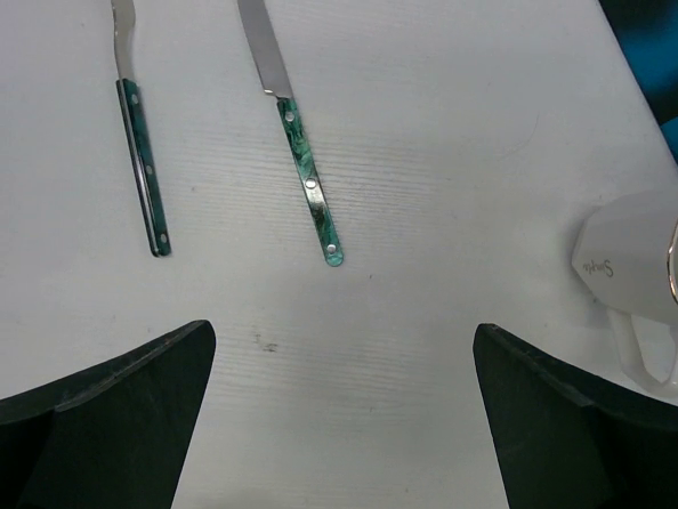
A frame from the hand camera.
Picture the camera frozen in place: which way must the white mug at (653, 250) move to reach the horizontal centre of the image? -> left
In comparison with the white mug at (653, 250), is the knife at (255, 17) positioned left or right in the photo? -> left
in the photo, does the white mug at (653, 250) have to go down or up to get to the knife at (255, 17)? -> up
